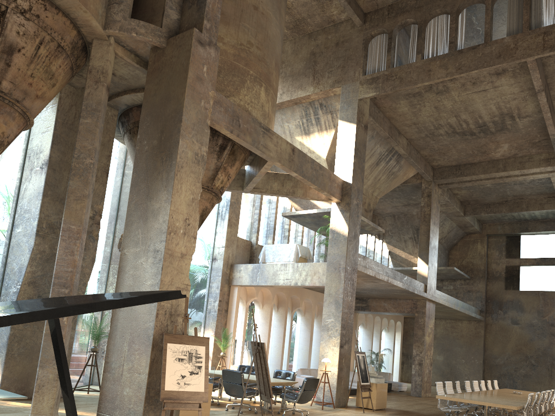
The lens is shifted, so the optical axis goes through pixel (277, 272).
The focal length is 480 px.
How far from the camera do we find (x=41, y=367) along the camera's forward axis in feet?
23.9

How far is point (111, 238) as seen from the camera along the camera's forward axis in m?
39.6

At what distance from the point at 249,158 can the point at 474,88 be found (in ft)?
22.7

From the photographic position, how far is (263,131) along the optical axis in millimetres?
10628

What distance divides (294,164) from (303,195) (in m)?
1.97

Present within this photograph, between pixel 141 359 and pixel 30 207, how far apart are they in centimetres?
454

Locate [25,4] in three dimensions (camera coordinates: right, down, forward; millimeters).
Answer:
(-3713, -3943, 7010)

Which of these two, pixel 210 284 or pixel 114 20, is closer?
pixel 114 20

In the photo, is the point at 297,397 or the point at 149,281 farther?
the point at 297,397

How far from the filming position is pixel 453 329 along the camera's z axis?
89.1 feet

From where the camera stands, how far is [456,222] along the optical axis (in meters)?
25.5

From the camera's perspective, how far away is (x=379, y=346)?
25250mm

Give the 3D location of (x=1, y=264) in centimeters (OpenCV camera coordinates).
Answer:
(-1940, -59, 3354)

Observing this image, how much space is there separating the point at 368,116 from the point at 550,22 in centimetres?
501

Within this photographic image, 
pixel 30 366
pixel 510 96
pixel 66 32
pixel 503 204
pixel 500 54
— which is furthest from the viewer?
pixel 503 204

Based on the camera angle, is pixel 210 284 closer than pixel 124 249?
No

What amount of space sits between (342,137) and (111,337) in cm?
931

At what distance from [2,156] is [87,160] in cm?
4136

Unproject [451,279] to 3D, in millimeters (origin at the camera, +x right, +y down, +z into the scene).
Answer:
(10134, 431, 27701)

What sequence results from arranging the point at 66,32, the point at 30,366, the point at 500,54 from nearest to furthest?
the point at 66,32, the point at 30,366, the point at 500,54

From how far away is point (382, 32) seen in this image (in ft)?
46.1

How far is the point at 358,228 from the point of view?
45.3 ft

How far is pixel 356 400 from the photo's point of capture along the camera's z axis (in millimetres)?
13246
